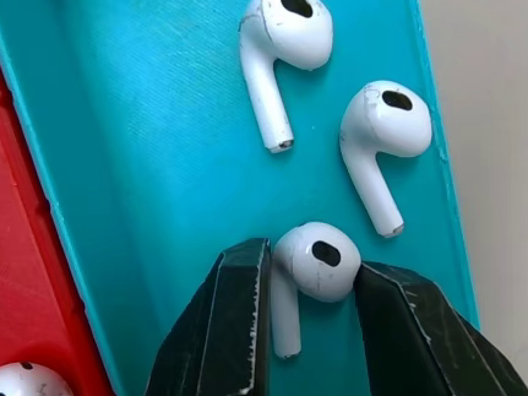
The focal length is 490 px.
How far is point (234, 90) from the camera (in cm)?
10.0
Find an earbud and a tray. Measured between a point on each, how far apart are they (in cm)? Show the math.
Earbud: pixel (286, 22), depth ≈ 9.1 cm
Tray: pixel (116, 41), depth ≈ 9.7 cm
Offset in the image plane ≈ 3.4 cm
Depth offset = 9.7 − 9.1 = 0.6 cm
Total distance = √(offset in the image plane² + depth offset²) = √(3.4² + 0.6²) = 3.5 cm
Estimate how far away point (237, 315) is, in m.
0.069
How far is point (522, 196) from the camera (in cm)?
11.3
